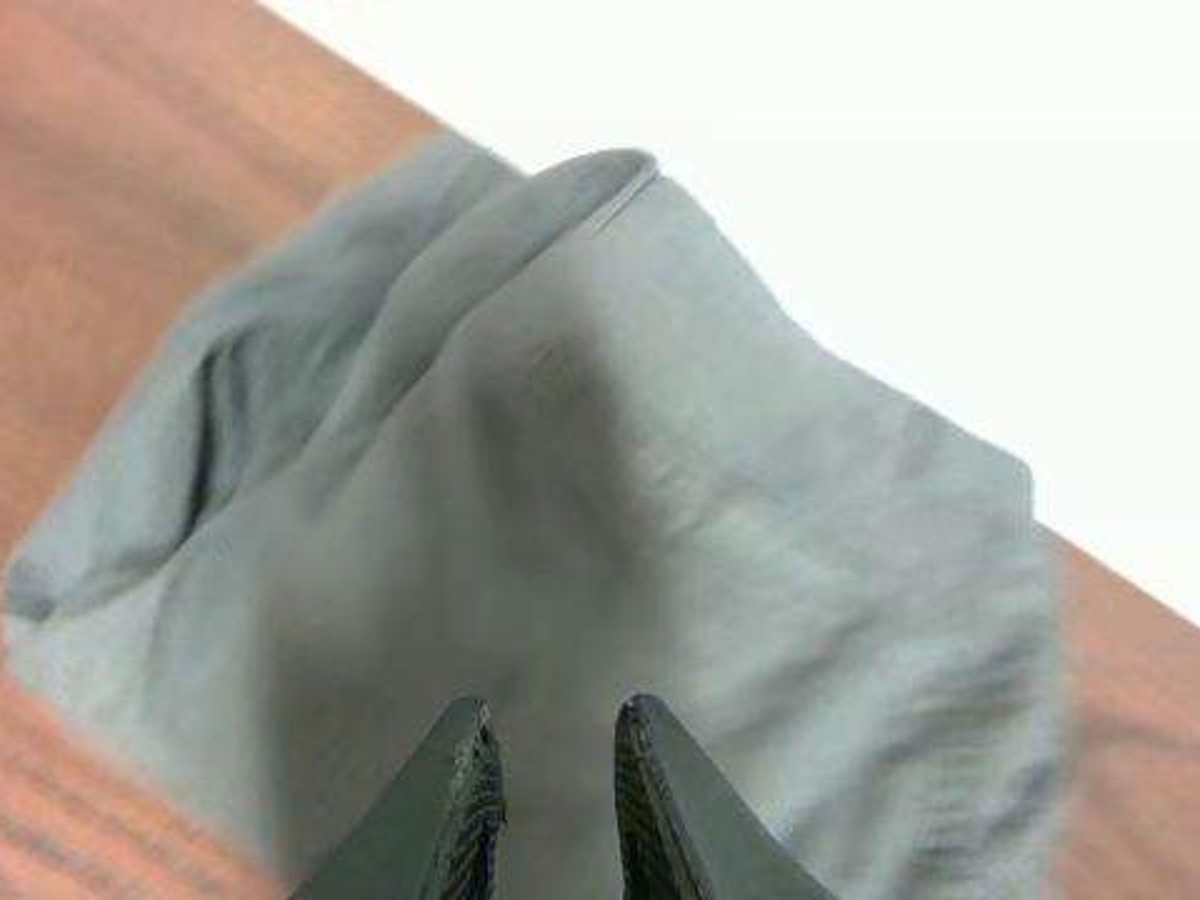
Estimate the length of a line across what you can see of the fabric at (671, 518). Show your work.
Real span ≈ 33.8 cm
Edge pixels: (44, 514), (1031, 521)
Span in pixels = √((1031 − 44)² + (521 − 514)²) = 987 px
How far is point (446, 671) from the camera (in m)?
0.219
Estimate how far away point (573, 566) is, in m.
0.245
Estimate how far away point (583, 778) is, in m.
0.227
